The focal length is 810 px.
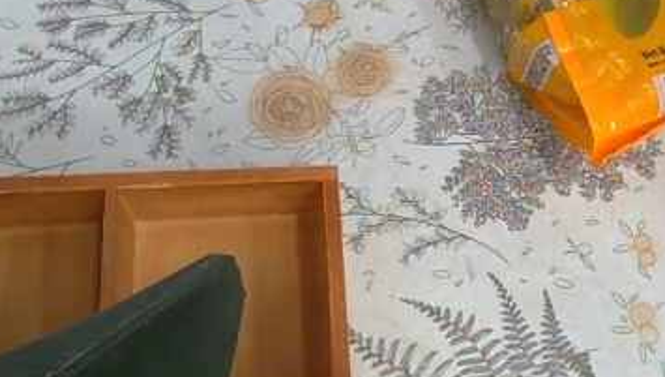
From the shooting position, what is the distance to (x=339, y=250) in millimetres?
329

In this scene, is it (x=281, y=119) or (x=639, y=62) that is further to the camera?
(x=281, y=119)

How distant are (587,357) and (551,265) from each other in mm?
46

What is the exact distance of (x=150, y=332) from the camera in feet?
0.367

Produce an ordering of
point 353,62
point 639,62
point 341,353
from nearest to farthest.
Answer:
point 341,353 < point 639,62 < point 353,62

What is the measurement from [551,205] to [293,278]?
0.426 feet

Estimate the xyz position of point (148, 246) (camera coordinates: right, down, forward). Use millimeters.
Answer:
(-77, 25, 370)

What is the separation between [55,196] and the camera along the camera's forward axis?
0.339m

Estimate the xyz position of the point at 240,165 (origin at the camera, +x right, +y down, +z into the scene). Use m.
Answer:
(-0.041, -0.011, 0.389)

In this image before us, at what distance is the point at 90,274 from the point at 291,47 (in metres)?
0.141

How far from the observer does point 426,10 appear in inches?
16.62

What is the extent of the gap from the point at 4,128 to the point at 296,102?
0.425ft

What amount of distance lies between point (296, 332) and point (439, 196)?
0.305ft

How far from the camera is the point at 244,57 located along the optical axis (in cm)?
40.9

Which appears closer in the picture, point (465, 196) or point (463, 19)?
point (465, 196)

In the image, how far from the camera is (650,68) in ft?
1.146

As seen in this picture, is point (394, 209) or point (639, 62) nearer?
point (639, 62)

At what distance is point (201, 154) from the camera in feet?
1.282

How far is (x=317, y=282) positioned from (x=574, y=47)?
0.505 feet

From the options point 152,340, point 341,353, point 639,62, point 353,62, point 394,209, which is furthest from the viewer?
point 353,62

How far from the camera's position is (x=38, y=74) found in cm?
40.1

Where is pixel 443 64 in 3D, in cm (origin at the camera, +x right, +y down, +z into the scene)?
(5.8, -6.4, 41.2)

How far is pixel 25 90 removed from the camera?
15.66 inches
